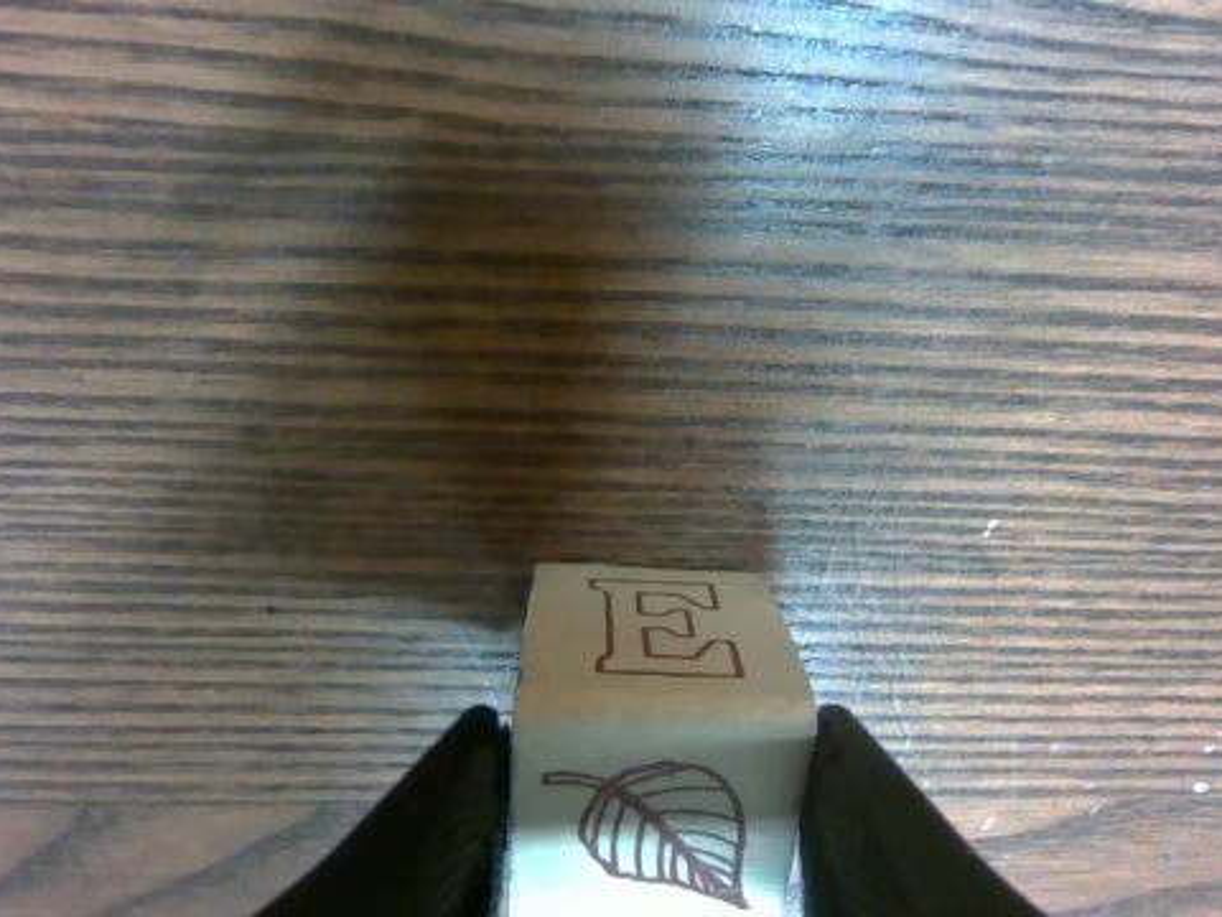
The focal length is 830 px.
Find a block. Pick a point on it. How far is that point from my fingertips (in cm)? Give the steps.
Where the fingertips would meet: at (636, 753), depth: about 9.5 cm
Block: at (668, 709), depth: about 8.3 cm
Ahead = object depth - fingertip depth = 8.3 - 9.5 = -1.2 cm
Right of the fingertips: about 0.3 cm
Down from the fingertips: about -0.9 cm
Total distance = sqrt(ahead^2 + right^2 + down^2) = sqrt((-1.2)^2 + 0.3^2 + (-0.9)^2) = 1.5 cm
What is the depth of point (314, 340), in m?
0.096
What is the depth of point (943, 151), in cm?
9.2
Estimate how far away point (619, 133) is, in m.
0.090
